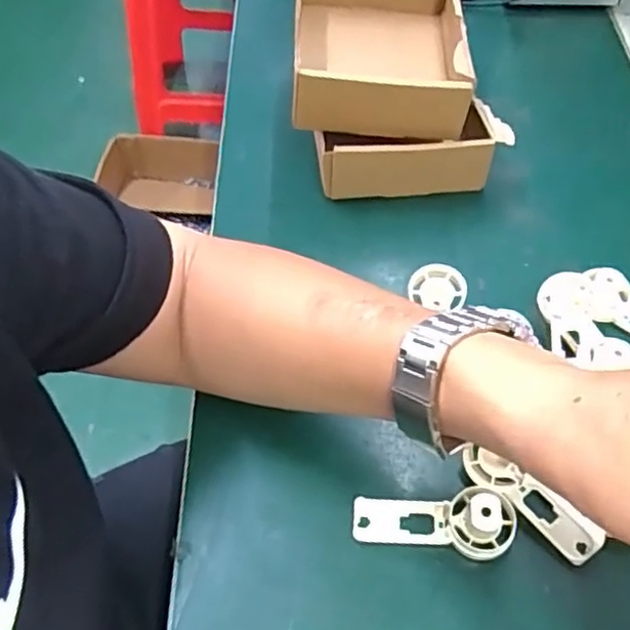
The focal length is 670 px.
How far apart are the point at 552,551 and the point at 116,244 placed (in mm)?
296

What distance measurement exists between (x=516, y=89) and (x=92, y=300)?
1.512 ft

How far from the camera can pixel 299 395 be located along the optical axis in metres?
0.35

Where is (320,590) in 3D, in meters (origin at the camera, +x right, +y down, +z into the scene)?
(0.005, 0.155, 0.375)

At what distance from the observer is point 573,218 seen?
52.6cm

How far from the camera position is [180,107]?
4.836 feet

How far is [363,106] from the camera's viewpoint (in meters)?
0.49

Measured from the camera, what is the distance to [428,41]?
1.941 ft

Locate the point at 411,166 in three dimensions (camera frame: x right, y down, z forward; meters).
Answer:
(0.077, -0.114, 0.515)

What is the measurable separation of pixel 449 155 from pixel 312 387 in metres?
0.26

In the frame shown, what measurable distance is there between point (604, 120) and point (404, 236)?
0.25m

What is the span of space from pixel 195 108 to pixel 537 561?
4.259ft

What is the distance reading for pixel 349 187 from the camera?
1.734 feet

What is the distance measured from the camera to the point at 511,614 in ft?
1.20

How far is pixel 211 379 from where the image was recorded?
1.269 ft

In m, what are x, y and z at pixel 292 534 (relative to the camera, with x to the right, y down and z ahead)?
(-0.011, 0.128, 0.392)

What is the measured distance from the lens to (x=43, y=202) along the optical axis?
1.044 ft
